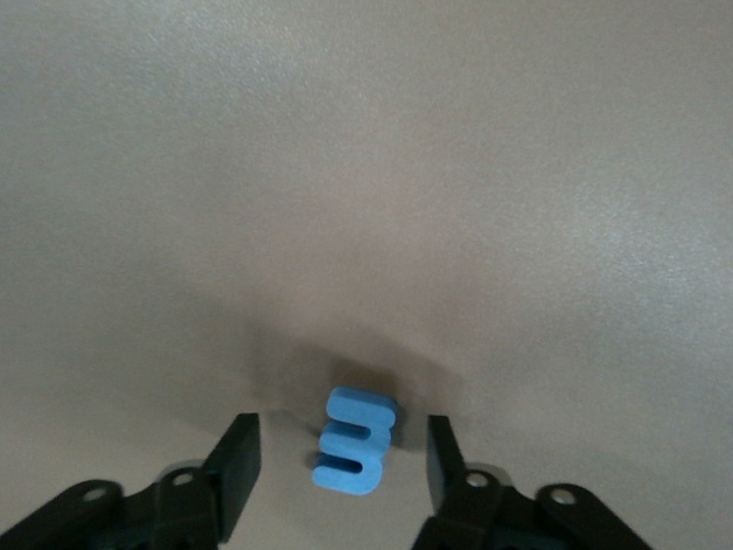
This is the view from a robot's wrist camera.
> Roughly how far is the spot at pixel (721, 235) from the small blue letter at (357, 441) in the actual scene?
~133 millimeters
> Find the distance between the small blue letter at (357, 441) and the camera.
~150 millimeters
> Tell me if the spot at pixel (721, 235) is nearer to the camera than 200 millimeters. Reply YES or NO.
YES
